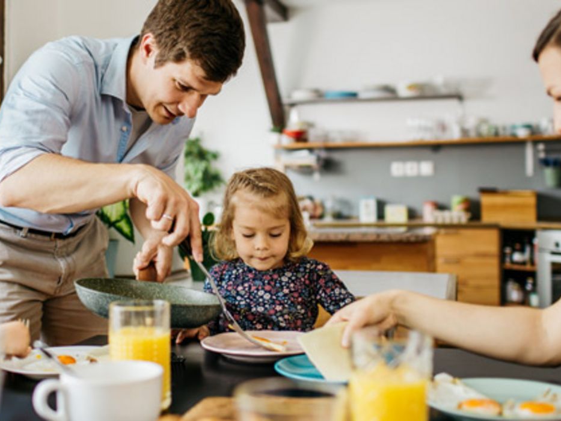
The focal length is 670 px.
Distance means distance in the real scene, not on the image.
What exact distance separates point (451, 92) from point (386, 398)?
5876 millimetres

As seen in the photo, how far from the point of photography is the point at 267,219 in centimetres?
189

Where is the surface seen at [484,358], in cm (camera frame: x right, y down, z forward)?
(38, 28, 128)

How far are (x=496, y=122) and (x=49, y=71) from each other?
532 centimetres

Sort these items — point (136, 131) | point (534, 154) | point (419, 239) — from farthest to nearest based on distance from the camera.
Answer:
point (534, 154) > point (419, 239) > point (136, 131)

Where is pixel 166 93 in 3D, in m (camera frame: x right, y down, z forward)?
(-0.29, -0.29, 1.66)

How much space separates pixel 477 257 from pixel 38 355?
4846 millimetres

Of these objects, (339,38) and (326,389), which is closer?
(326,389)

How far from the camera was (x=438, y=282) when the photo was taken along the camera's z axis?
2.67 m

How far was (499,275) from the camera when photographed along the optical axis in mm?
5564

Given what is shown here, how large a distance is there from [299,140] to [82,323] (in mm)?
4801

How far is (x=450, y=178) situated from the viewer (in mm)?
6353

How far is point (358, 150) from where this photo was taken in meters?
6.60

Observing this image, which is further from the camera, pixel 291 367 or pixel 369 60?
pixel 369 60

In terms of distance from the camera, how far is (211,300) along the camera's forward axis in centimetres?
134

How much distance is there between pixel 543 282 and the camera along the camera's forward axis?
534 cm

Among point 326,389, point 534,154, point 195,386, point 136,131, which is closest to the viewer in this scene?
point 326,389

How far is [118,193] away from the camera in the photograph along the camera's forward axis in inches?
54.1

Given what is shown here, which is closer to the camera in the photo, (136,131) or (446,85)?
(136,131)

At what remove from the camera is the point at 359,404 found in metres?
0.74

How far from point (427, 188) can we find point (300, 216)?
462 centimetres

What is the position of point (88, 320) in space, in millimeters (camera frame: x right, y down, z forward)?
(-559, 319, 1921)

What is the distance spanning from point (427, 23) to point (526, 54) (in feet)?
3.11
